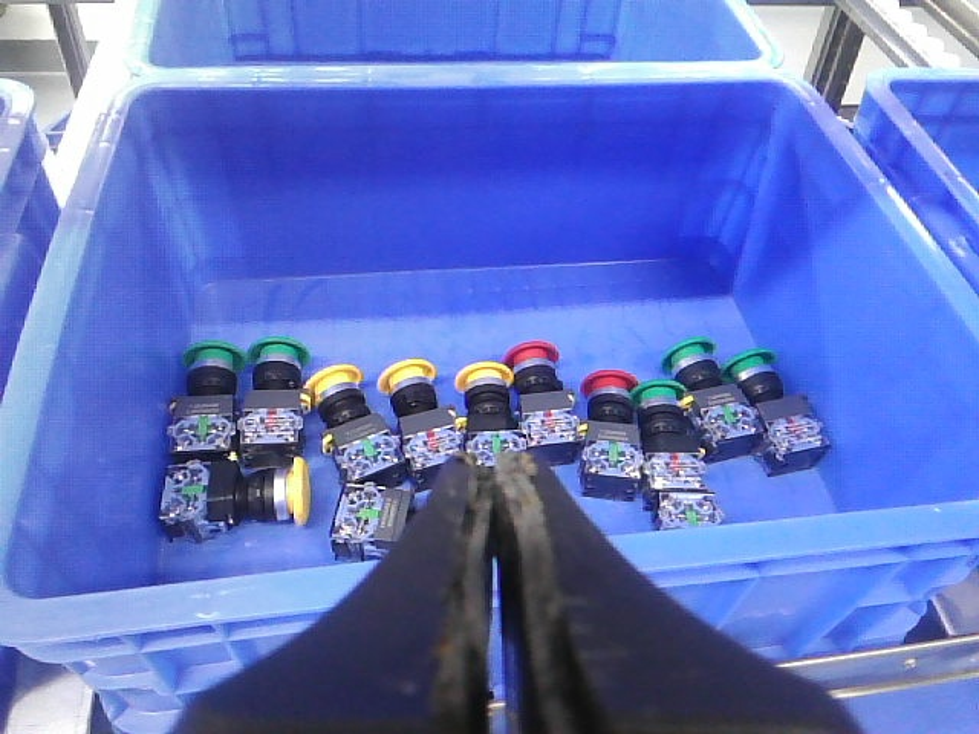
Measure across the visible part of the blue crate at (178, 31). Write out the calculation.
Real size ≈ 41.6 cm
Edge pixels: (135, 35), (765, 35)
Size in pixels = 765 - 135 = 630 px
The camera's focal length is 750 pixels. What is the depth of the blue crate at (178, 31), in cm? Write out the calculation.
Depth = focal length × real size / size in pixels = 750 × 41.6 / 630 = 49.5 cm
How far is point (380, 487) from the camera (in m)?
0.419
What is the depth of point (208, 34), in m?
0.626
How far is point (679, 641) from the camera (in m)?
0.064
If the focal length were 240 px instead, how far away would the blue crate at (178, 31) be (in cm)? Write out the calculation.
Depth = focal length × real size / size in pixels = 240 × 41.6 / 630 = 15.8 cm
